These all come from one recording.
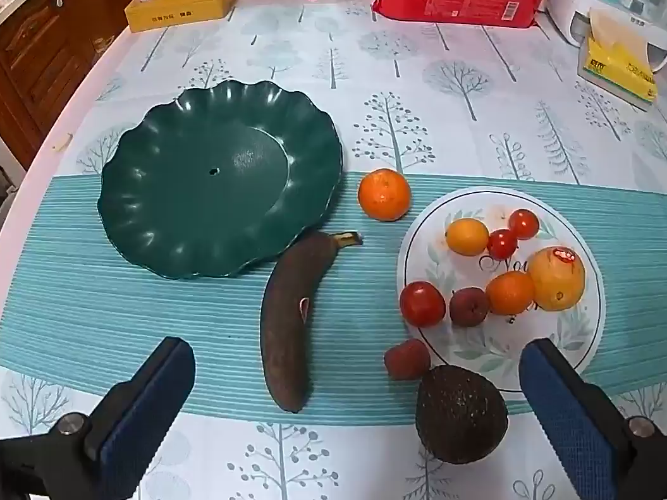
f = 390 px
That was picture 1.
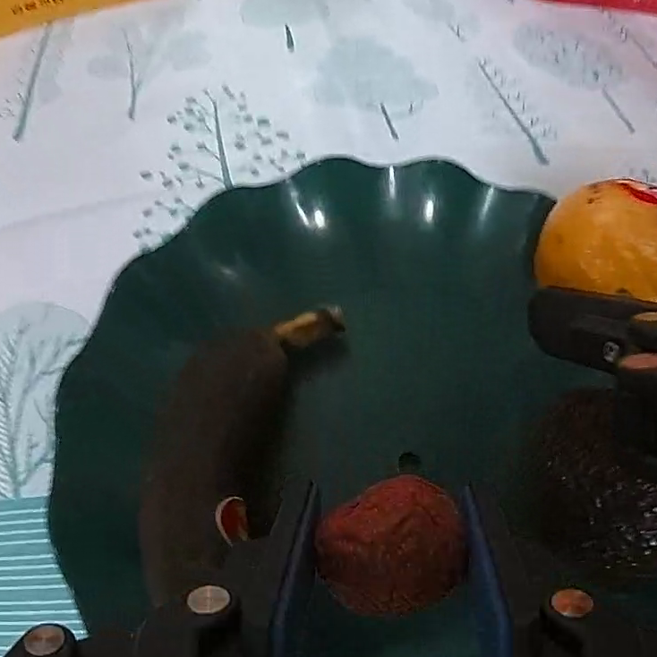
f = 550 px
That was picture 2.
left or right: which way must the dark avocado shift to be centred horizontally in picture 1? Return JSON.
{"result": "left"}
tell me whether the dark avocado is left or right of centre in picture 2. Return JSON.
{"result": "right"}
